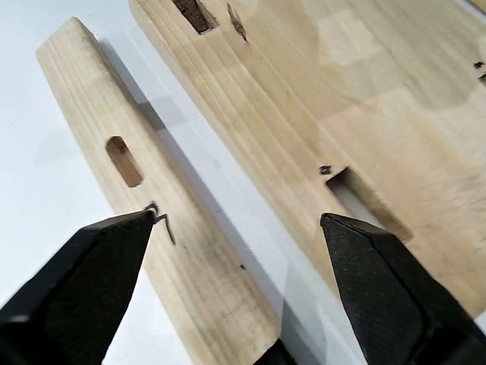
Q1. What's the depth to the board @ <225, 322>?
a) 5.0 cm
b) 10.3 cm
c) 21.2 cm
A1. b

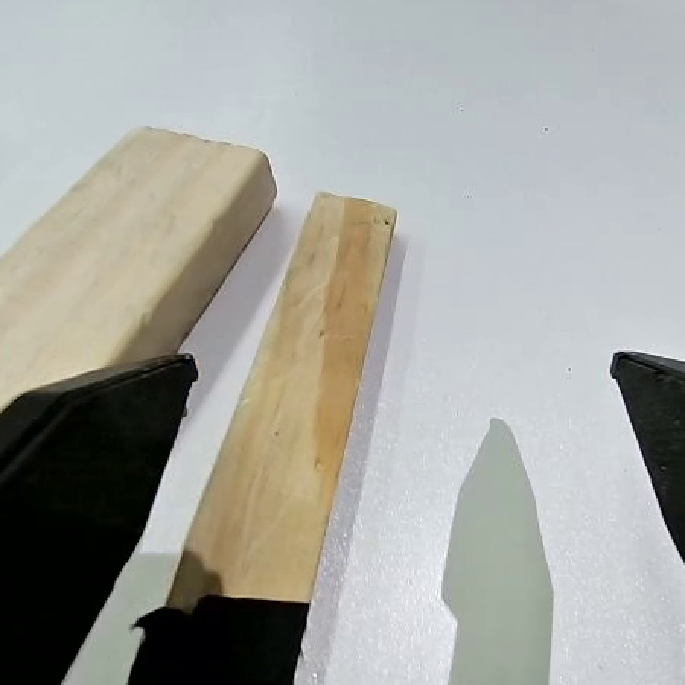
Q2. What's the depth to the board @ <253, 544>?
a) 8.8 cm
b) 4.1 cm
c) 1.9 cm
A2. a

